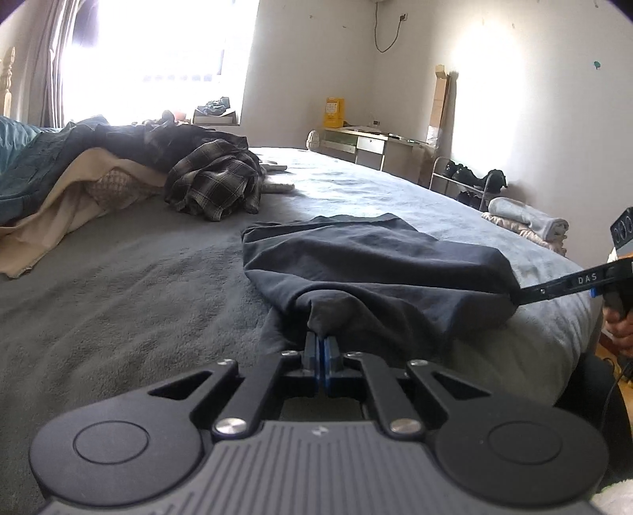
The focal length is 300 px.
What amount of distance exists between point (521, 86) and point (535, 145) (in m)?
0.43

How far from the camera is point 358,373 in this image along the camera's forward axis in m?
0.10

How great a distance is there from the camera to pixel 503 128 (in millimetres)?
1534

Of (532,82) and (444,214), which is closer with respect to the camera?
(444,214)

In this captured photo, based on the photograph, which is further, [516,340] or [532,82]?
[532,82]

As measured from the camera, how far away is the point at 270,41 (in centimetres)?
192.9

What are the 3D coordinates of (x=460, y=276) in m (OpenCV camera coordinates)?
(0.133, 0.003, 0.255)

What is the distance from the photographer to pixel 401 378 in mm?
86

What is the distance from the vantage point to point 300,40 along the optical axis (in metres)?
2.01

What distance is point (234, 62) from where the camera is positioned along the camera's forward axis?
2.16 meters

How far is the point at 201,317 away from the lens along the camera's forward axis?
236 mm

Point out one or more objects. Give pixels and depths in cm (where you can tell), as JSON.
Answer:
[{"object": "shoe rack", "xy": [469, 185], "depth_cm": 165.7}, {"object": "plaid shirt", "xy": [214, 182], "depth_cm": 44.8}, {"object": "desk", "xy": [376, 151], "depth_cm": 197.7}, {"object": "dark navy garment", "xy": [376, 269], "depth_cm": 27.0}, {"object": "beige blanket", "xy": [59, 198]}, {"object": "grey bed cover", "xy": [119, 285], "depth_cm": 26.0}]

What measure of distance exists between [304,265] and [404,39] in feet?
9.44

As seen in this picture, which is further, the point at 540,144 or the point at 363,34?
the point at 363,34

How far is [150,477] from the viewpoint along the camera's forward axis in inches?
1.58

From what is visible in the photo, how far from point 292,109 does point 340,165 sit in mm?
1476

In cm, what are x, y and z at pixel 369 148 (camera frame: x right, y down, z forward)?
(38.1, -91.7, 203.7)

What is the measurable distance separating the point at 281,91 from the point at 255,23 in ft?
2.32
